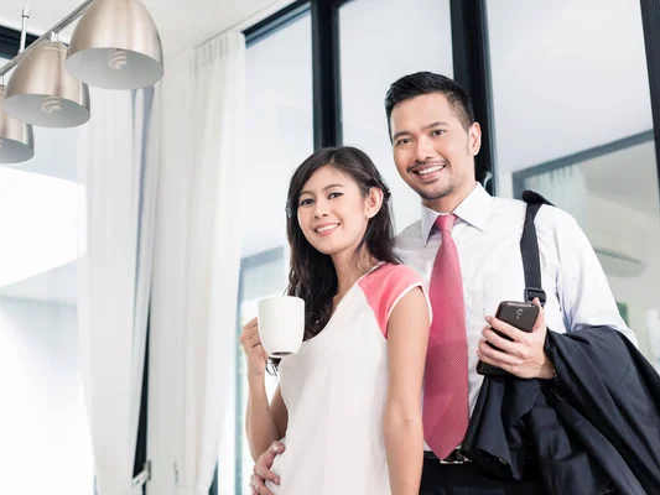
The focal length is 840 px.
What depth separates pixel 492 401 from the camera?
144 cm

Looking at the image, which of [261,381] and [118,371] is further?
[118,371]

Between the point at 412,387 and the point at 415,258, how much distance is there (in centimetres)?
43

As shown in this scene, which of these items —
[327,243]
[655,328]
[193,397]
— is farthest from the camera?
[193,397]

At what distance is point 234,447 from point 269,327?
2.02 m

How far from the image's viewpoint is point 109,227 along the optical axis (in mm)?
3504

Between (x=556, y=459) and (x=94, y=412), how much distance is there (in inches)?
93.5

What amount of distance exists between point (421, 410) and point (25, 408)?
2323mm

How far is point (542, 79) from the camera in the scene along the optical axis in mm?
2524

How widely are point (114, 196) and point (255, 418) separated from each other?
2072 millimetres

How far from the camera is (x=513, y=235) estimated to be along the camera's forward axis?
5.53ft

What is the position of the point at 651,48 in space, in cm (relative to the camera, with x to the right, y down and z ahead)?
(84, -52, 222)

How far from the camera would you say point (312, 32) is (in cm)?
327

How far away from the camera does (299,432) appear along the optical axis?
1518 millimetres

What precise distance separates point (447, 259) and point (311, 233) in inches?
10.9

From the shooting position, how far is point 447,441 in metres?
1.50

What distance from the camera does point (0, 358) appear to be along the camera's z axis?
11.0 feet

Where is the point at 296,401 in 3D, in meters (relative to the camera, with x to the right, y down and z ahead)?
(-0.06, 0.29, 1.56)

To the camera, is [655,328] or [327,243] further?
[655,328]

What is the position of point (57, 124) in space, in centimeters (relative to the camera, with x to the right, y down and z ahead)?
(-70, -32, 217)

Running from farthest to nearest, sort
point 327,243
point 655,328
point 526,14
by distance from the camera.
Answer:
point 526,14, point 655,328, point 327,243

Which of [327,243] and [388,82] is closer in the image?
[327,243]

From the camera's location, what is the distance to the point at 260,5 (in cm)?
340
